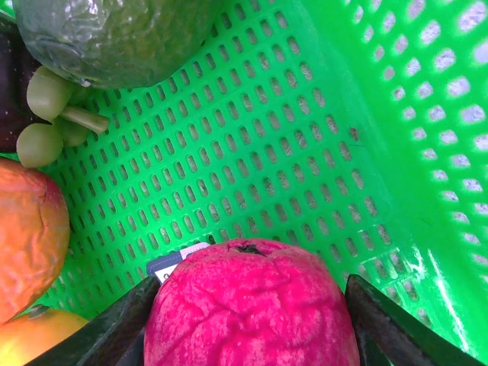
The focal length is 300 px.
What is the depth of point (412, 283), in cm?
11.3
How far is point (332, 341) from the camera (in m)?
0.070
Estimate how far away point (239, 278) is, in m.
0.075
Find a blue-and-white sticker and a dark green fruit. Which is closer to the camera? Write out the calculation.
Blue-and-white sticker: at (160, 267), depth ≈ 13.8 cm
Dark green fruit: at (101, 43), depth ≈ 8.7 cm
Compare the depths: 8.7 < 13.8
Answer: dark green fruit
